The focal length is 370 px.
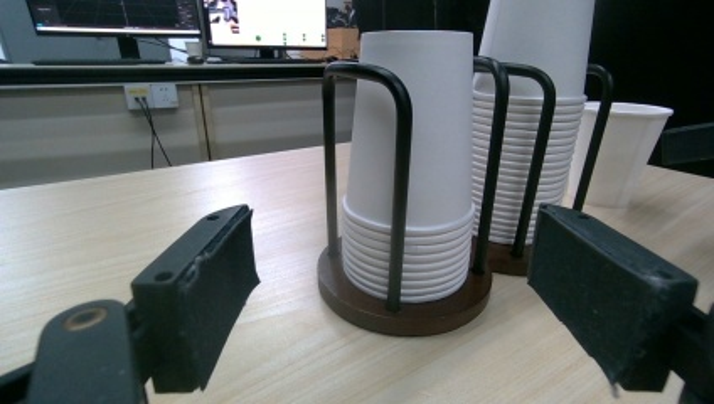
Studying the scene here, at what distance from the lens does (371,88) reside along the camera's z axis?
17.2 cm

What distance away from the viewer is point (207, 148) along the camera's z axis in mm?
1581

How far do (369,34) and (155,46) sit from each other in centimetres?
199.9

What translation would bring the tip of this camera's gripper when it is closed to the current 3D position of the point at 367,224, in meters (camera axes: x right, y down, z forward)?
(-0.004, 0.004, 0.074)

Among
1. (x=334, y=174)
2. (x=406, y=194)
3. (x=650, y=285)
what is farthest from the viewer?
(x=334, y=174)

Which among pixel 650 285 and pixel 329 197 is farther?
pixel 329 197

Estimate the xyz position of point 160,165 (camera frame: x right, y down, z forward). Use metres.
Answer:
(-0.813, -0.152, 1.503)

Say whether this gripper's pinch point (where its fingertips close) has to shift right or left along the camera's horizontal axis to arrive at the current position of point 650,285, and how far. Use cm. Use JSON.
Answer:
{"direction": "right", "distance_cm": 3.9}

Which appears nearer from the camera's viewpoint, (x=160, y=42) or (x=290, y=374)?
(x=290, y=374)

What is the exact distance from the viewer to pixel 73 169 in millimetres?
1351

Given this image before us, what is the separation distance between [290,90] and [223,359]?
64.19 inches

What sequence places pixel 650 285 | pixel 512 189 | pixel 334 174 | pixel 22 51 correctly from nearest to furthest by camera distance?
pixel 650 285 → pixel 334 174 → pixel 512 189 → pixel 22 51

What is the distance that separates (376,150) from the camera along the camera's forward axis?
0.18 m

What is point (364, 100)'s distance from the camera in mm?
178

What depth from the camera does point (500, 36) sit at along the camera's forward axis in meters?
0.22

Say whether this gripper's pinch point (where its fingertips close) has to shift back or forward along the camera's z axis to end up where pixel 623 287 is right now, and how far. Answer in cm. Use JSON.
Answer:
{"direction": "back", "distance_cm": 5.0}

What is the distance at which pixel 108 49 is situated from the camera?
1828 mm

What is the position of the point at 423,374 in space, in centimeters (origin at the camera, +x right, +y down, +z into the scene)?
(3.0, 7.9, 16.7)

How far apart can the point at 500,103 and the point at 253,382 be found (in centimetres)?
17.9

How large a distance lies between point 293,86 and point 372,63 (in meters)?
1.61

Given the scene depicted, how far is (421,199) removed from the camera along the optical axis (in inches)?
7.01

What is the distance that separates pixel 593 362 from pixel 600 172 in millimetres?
227

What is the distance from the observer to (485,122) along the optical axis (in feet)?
0.78

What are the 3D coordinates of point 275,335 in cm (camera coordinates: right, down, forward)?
(-4.3, 6.9, 18.9)

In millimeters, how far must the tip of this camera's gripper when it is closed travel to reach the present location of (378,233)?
74

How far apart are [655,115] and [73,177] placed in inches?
66.54

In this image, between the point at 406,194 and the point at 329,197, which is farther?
the point at 329,197
